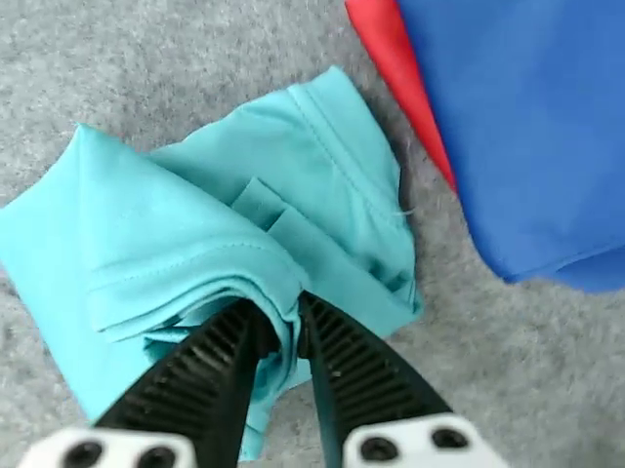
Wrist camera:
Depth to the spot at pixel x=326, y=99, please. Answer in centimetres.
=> 18.3
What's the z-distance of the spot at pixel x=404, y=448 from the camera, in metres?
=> 0.071
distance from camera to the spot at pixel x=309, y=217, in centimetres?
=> 18.2
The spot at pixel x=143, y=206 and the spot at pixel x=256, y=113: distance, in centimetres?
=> 6.6
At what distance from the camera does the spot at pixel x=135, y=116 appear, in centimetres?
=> 21.4
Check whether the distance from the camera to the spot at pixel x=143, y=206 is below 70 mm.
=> No
